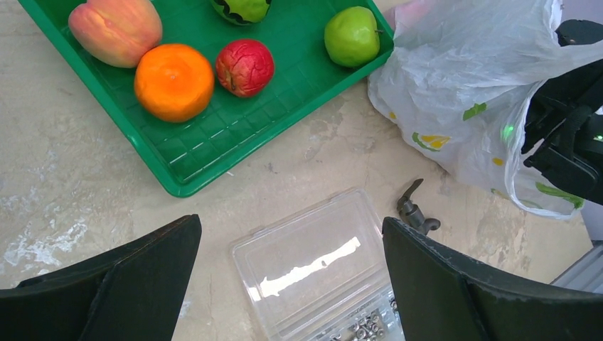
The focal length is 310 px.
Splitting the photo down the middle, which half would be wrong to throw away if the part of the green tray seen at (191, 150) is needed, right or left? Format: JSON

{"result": "left"}

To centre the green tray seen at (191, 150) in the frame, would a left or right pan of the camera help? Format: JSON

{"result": "left"}

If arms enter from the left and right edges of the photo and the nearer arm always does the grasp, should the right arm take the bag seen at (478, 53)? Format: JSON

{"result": "yes"}

